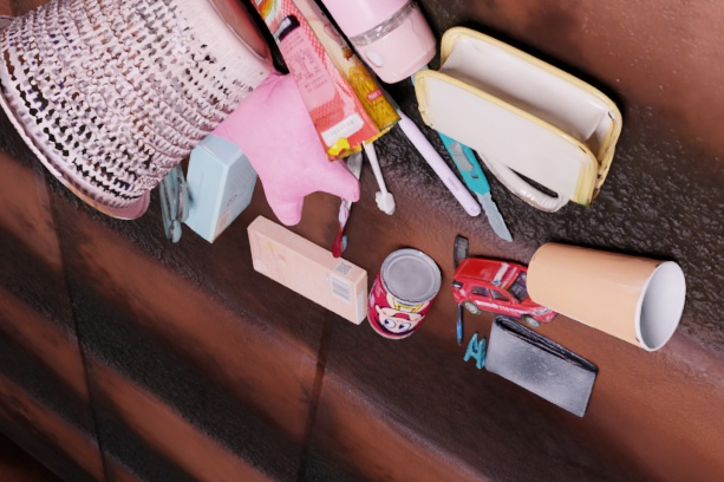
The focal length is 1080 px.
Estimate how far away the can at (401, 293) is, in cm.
116.7
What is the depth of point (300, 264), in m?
1.28
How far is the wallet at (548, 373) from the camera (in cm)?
114.9
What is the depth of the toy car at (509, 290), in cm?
105.7
